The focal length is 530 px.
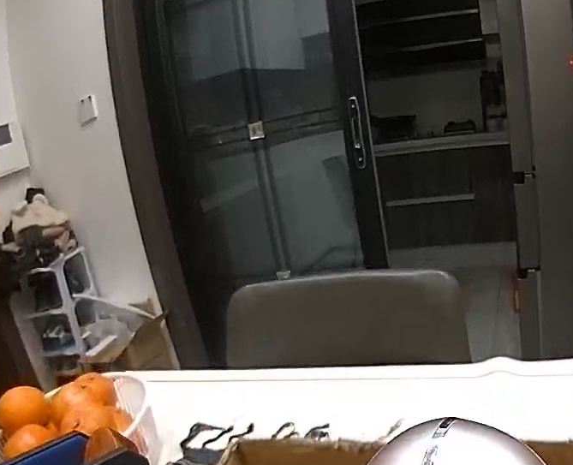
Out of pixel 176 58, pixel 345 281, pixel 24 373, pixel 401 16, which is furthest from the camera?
pixel 401 16

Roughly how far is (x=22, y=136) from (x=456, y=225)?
2641mm

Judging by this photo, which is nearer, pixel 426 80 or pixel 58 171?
pixel 58 171

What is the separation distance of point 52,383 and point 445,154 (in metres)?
2.62

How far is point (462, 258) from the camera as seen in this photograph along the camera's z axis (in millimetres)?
3208

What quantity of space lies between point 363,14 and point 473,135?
1147 millimetres

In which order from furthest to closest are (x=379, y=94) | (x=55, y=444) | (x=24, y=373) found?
(x=379, y=94), (x=24, y=373), (x=55, y=444)

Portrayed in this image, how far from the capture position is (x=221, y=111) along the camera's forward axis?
1.74 metres

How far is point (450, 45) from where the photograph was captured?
327.4 cm

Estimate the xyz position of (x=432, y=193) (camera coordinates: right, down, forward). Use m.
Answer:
(0.942, -0.265, 3.391)

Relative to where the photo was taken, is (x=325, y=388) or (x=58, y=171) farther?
(x=58, y=171)

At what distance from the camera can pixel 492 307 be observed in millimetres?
2436

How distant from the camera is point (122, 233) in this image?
1893mm

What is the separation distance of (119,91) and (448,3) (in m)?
2.34

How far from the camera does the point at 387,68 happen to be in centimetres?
354.7

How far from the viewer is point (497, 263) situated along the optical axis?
9.894 feet

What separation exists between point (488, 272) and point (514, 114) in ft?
5.29

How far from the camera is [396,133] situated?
3621 mm

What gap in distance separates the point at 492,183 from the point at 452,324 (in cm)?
279.5

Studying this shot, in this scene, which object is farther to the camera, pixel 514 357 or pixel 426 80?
pixel 426 80

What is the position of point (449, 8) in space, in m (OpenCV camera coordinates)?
(0.945, -1.522, 3.167)

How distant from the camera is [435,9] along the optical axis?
3.21 m

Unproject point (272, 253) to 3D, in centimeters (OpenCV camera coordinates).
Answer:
(-4.7, 7.1, 180.8)
